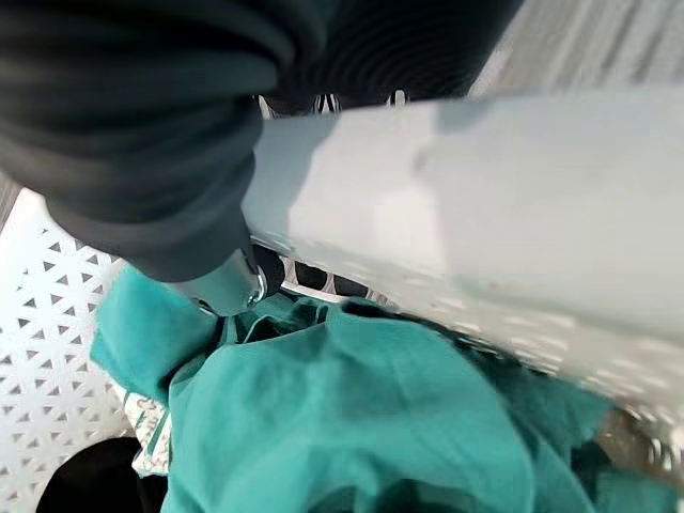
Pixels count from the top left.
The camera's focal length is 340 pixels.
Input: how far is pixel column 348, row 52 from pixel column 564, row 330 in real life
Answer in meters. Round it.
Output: Around 0.07 meters.
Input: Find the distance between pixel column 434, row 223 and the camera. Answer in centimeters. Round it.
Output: It's roughly 6 centimeters from the lens.
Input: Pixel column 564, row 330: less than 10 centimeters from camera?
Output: Yes
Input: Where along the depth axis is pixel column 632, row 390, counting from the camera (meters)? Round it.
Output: Looks like 0.07 meters.
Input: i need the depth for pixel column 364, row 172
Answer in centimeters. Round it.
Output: Close to 7 centimeters.
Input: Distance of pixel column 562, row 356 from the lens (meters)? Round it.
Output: Looks like 0.08 meters.
